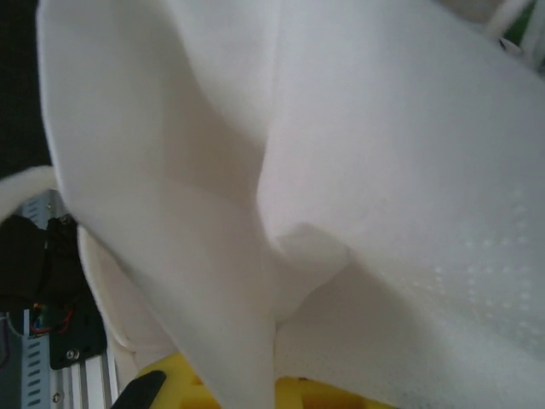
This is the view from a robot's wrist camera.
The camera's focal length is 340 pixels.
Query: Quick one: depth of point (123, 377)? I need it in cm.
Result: approx. 37.6 cm
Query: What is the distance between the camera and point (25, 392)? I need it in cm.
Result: approx. 40.0 cm
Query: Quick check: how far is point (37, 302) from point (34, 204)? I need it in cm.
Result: approx. 19.4 cm
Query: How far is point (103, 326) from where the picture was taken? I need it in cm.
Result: approx. 40.1 cm
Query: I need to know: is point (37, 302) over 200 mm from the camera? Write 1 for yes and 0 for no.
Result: 1
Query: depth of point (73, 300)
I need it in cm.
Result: approx. 41.3 cm
